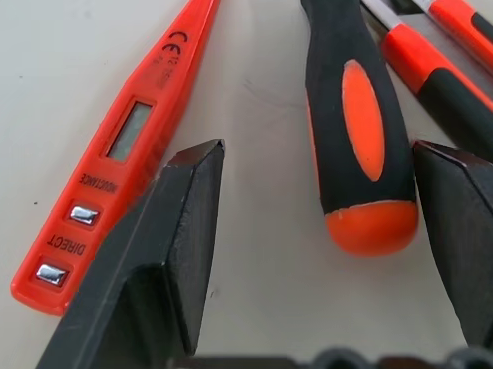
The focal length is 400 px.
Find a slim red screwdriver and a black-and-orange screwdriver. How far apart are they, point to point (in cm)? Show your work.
Slim red screwdriver: at (132, 138), depth ≈ 10.6 cm
Black-and-orange screwdriver: at (356, 121), depth ≈ 9.5 cm
Difference across the image ≈ 5.9 cm
Depth difference = 10.6 - 9.5 = 1.1 cm
Distance = √(difference across the image² + depth difference²) = √(5.9² + 1.1²) = 6.0 cm
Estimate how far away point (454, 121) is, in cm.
10.8
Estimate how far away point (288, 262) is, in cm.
9.9
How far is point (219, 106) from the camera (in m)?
0.117
